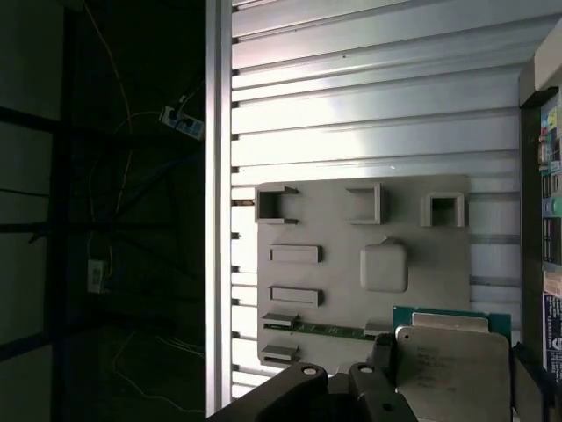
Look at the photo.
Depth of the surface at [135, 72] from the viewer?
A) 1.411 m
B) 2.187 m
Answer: A)
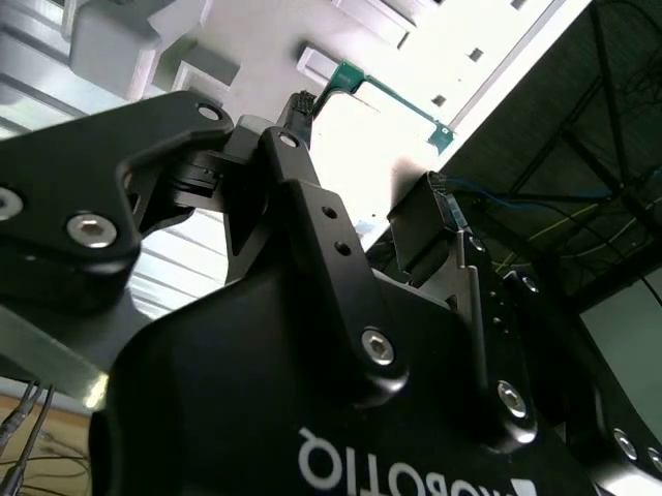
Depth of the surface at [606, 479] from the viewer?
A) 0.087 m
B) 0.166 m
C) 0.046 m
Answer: A)
